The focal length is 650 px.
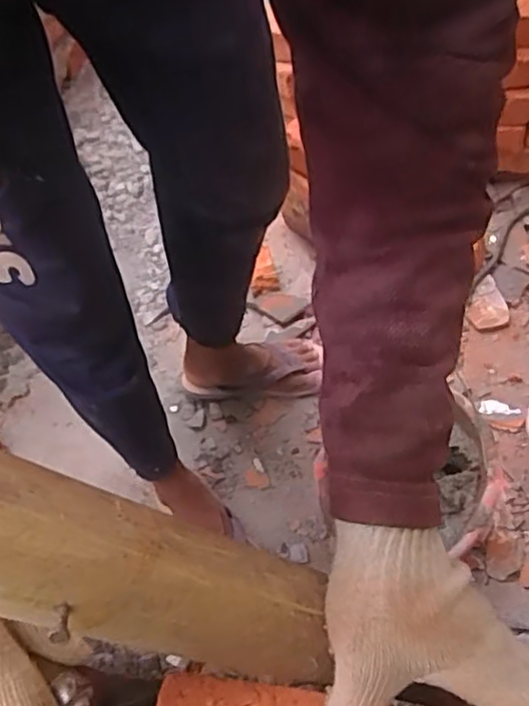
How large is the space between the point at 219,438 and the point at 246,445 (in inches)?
1.82

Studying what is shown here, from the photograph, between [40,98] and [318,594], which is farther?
[40,98]

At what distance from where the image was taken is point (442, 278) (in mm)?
302

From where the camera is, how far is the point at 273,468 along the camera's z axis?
1004mm

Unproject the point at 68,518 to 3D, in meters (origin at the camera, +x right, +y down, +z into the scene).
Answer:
(-0.068, 0.061, 0.232)

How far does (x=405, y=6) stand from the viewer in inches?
10.93

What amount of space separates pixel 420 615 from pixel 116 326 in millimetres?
485

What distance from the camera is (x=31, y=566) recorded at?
222 mm

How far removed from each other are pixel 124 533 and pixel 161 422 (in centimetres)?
58.4

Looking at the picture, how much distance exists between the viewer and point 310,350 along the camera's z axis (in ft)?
3.582

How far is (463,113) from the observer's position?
0.289 meters

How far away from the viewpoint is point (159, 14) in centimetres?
55.6

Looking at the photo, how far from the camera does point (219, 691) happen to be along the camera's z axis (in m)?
0.315

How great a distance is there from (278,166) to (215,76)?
0.122 m

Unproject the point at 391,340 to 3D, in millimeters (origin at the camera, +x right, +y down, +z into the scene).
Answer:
(60, -3, 304)

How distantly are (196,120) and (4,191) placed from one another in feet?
0.595

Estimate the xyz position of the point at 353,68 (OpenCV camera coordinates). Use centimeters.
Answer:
(4.1, -11.9, 30.6)

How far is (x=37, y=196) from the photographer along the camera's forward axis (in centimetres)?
55.3

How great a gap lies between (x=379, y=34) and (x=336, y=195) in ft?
0.220

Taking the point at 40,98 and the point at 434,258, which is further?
the point at 40,98
